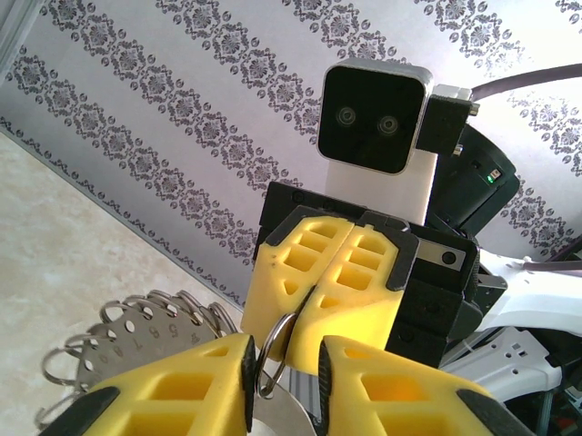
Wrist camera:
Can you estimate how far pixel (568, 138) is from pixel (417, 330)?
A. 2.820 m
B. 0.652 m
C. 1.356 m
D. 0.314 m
B.
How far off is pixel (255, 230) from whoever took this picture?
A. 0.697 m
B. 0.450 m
A.
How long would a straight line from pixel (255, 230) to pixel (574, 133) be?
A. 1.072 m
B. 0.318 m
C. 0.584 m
C.
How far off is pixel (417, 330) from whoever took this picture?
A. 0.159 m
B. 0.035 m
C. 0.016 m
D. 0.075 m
A.
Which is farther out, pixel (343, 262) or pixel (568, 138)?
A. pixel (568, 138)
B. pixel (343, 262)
A.
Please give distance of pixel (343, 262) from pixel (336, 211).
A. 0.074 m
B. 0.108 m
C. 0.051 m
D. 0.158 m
C.
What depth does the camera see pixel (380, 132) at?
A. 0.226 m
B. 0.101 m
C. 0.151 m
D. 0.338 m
C.
